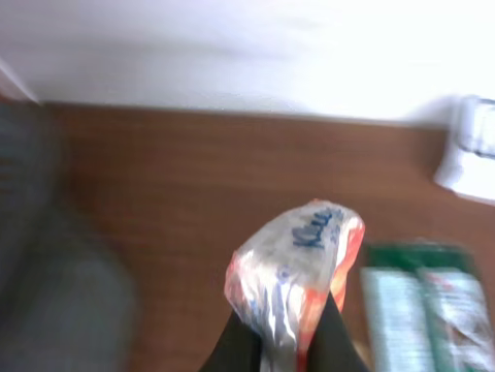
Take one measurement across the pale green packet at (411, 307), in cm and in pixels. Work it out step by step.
True size ≈ 14.9 cm
Edge pixels: (366, 307), (486, 307)
Apparent size = 486 - 366 = 120 px
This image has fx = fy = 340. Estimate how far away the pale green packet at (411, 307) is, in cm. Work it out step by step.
Depth = focal length × true size / apparent size = 340 × 14.9 / 120 = 42.2 cm
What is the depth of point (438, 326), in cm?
38.9
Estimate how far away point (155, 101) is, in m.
0.595
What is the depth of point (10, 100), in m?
0.615
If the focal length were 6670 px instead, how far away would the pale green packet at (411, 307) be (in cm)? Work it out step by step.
Depth = focal length × true size / apparent size = 6670 × 14.9 / 120 = 828.2 cm
